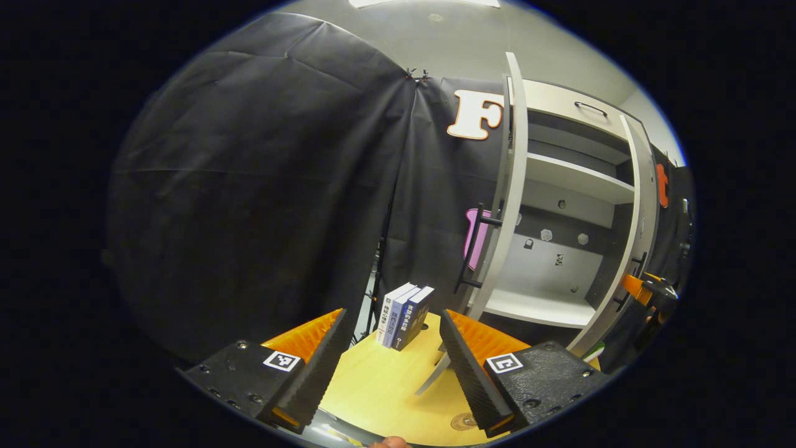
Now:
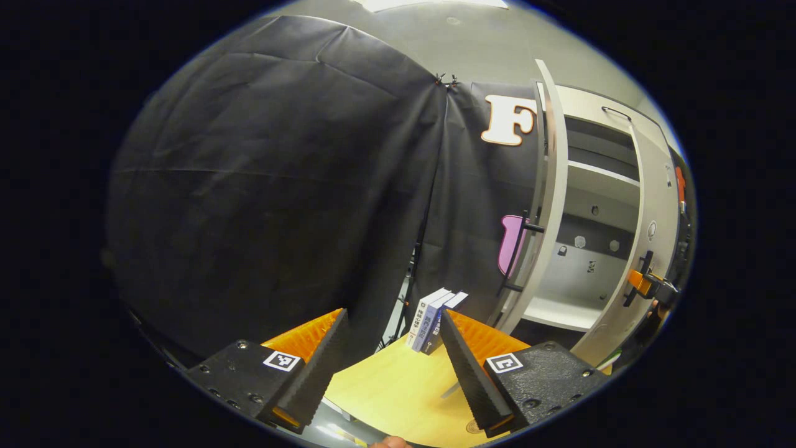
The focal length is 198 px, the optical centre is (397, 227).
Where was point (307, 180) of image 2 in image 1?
[268, 176]
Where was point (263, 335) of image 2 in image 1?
[235, 335]
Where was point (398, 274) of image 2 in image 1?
[364, 269]
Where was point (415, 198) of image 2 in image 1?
[378, 193]
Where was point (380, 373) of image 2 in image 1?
[353, 369]
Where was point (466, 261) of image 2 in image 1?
[431, 255]
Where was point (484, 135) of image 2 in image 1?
[450, 130]
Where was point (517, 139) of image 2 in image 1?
[484, 133]
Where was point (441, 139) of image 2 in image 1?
[407, 133]
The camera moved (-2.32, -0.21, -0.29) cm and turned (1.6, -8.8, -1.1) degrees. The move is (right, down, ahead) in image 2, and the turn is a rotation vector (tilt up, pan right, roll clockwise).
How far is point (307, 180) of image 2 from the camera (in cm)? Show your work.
Same point in image 1: (268, 176)
Lens distortion: too large to triangulate
Depth by eye ≈ 43.0 cm
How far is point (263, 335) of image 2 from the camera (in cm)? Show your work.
Same point in image 1: (235, 335)
Lens distortion: too large to triangulate
Depth by eye ≈ 41.4 cm
